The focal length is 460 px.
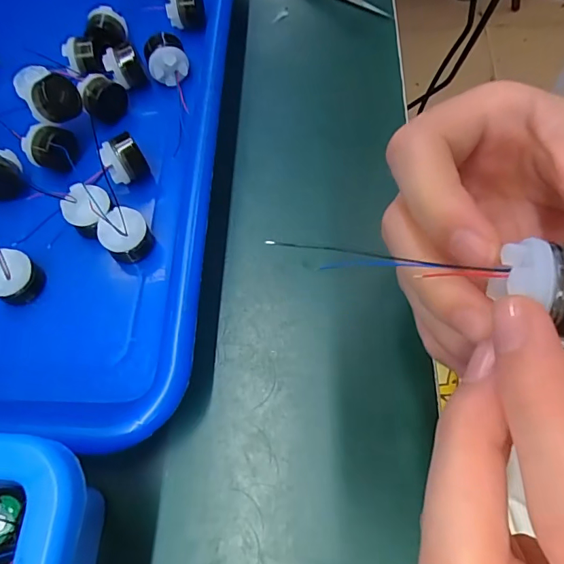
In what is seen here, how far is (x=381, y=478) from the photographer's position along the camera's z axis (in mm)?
173

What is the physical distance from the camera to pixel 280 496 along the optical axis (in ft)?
0.573

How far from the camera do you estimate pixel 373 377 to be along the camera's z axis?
0.188 m

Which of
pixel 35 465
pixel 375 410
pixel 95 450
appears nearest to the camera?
pixel 35 465

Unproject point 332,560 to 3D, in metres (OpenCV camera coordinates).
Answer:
(0.018, 0.099, 0.164)

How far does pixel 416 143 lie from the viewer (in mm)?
124

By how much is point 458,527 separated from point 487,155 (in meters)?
0.104

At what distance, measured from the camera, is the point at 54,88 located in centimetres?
22.6

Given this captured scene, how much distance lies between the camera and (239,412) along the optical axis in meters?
0.188

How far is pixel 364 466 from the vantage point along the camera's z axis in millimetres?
175

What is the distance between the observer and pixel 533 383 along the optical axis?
84 mm

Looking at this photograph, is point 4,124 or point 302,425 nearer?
point 302,425

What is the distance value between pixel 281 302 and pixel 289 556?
0.098 m

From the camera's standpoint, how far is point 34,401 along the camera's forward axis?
190 millimetres

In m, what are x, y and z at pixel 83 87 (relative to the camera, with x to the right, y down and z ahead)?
(-0.101, -0.100, 0.236)

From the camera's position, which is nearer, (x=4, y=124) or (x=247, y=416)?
(x=247, y=416)

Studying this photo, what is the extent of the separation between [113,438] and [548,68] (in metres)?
1.668

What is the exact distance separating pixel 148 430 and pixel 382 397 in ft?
0.295

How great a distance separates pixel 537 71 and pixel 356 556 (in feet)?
5.296

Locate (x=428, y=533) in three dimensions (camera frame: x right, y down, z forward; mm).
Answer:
(29, 49, 90)

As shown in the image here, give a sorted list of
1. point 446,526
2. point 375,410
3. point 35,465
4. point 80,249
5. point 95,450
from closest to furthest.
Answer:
point 446,526, point 35,465, point 95,450, point 375,410, point 80,249

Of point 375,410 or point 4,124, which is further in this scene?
point 4,124
